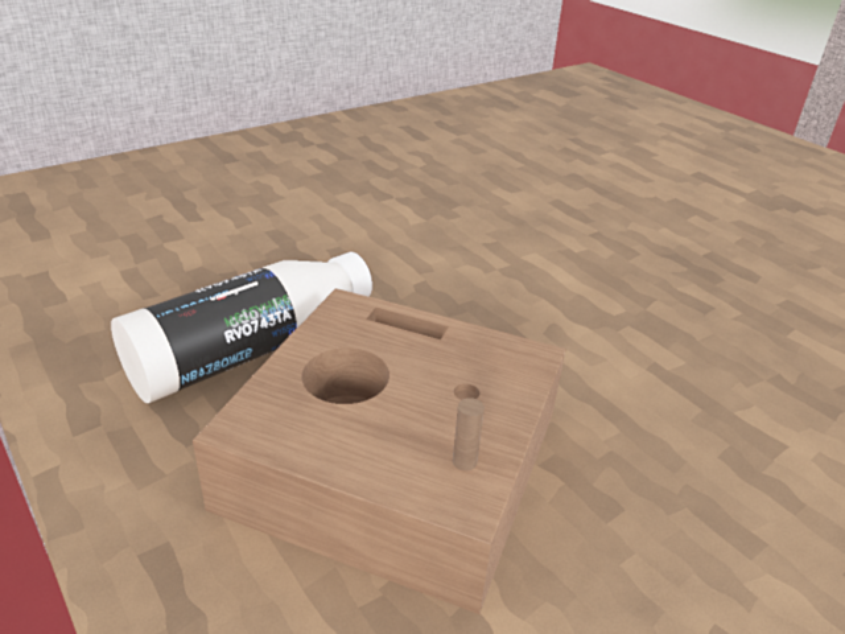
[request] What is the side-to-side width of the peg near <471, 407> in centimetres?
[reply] 1.0 centimetres
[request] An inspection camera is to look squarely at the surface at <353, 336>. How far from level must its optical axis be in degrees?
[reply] 90 degrees
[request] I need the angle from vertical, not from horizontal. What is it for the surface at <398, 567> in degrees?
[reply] 0 degrees
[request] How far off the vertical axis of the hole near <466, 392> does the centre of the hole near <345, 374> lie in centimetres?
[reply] 5.7 centimetres
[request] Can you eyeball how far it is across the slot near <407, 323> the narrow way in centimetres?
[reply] 1.2 centimetres
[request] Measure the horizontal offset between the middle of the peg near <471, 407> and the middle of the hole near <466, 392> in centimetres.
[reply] 4.3 centimetres
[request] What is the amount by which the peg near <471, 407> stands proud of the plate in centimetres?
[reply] 3.0 centimetres
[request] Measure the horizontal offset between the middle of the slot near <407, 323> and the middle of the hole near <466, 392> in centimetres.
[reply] 5.9 centimetres
